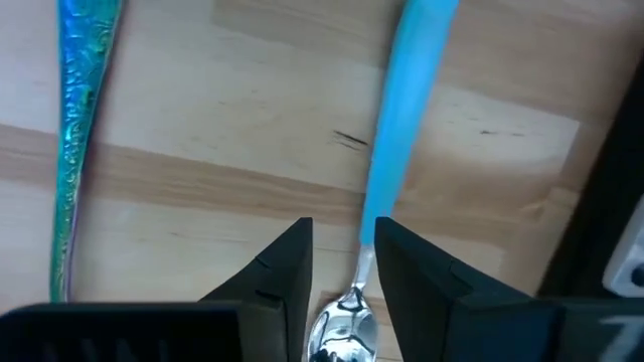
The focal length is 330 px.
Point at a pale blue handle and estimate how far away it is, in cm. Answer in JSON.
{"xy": [428, 14], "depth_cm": 10.0}
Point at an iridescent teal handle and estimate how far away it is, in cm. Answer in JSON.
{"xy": [88, 16], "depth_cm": 9.7}
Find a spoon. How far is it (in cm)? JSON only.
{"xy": [343, 337], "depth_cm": 13.3}
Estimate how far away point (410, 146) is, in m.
0.113
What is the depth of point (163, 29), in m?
0.103
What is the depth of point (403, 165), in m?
0.115
